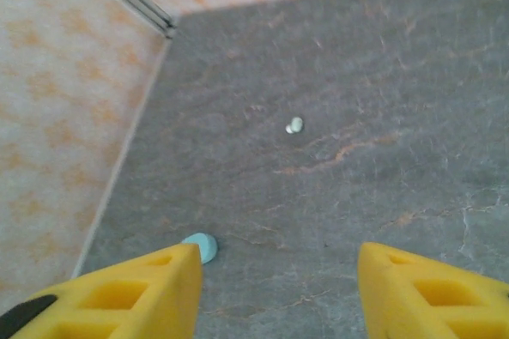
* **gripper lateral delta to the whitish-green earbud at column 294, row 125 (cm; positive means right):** 2.3
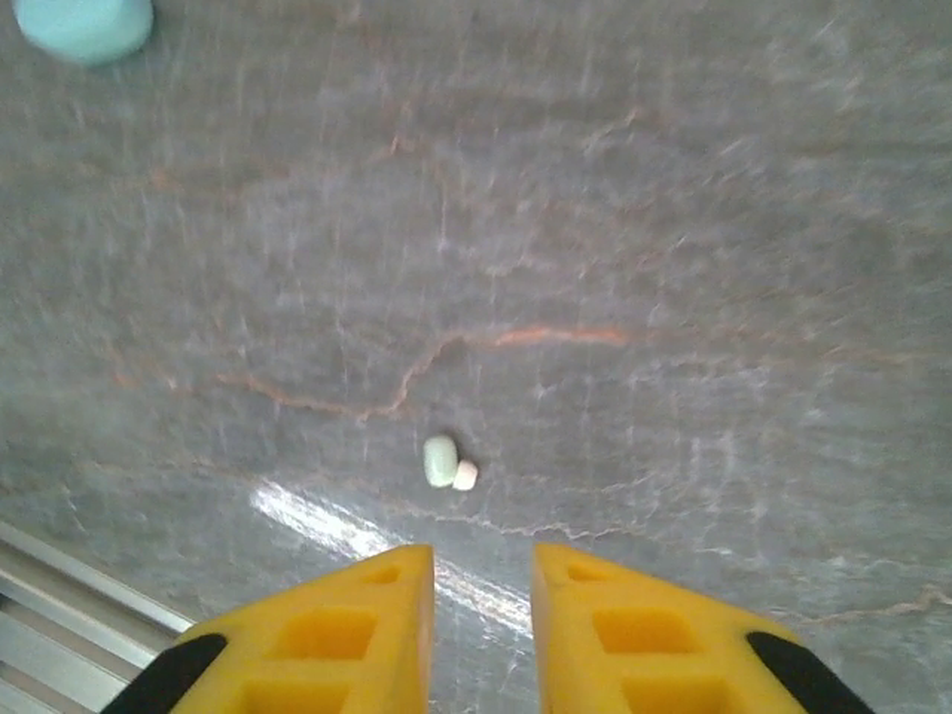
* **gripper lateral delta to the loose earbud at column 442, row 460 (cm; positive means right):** -1.7
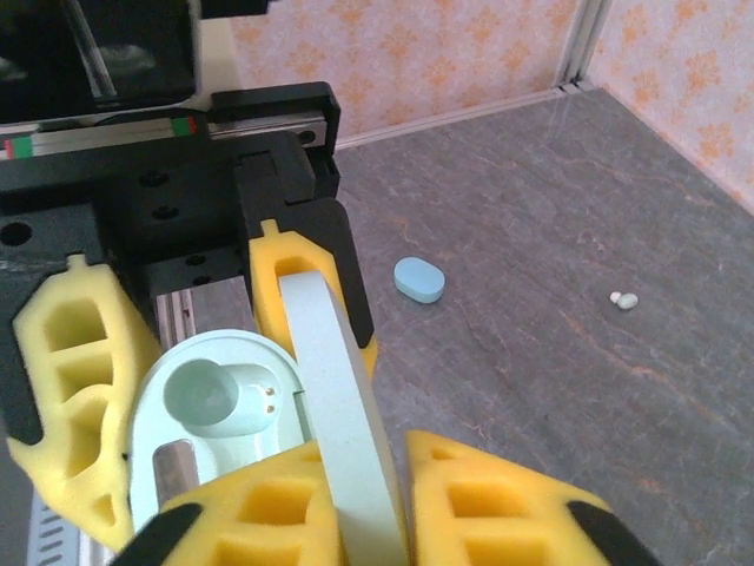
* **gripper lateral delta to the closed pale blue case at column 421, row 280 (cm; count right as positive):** 4.3
